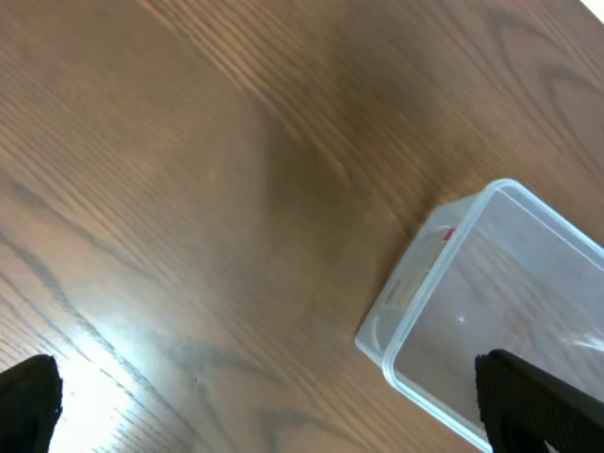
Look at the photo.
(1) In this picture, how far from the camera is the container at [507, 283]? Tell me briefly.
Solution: It's 0.420 m away.
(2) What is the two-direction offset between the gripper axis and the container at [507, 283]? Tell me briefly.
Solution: Move 0.233 m right and 0.165 m down.
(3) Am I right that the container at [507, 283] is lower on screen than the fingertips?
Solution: No.
